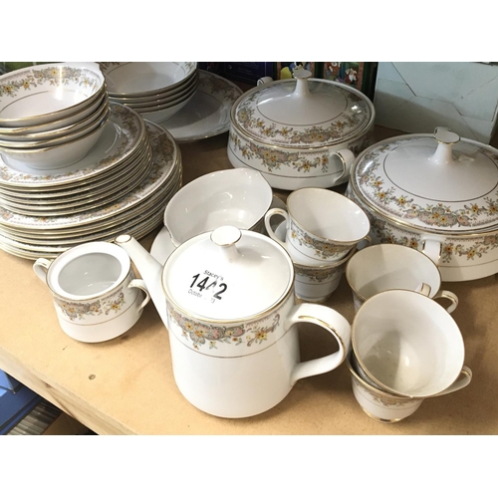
What's the minimum gripper opening that fits around the serving bowl at <300, 130>?
1: 11.6 cm 2: 21.1 cm 3: 6.4 cm
2: 21.1 cm
Teleop here, how wide is the teapot so I can set the jaws?
1: 15.6 cm 2: 25.0 cm 3: 9.8 cm 4: 39.9 cm
2: 25.0 cm
The dinner plate at <204, 110> is how far from the camera?
1: 71.9 cm 2: 257.6 cm 3: 38.0 cm 4: 136.1 cm
4: 136.1 cm
Compare the teapot with the serving bowl at <300, 130>: which one is closer to the camera?
1: the serving bowl 2: the teapot
2: the teapot
